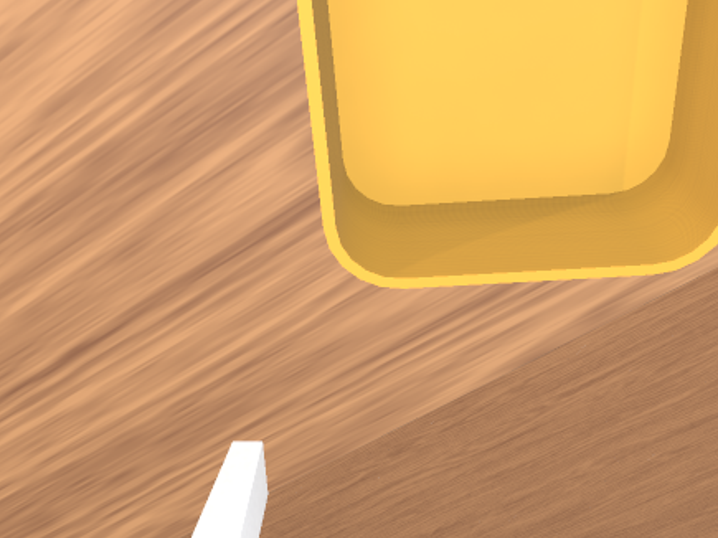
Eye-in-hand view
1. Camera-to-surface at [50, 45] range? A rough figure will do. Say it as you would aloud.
Seventeen inches
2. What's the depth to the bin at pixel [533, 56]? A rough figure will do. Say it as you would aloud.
Sixteen inches
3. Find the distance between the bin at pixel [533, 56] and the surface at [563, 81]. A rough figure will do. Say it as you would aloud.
One inch
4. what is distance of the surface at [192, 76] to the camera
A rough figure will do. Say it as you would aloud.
Seventeen inches
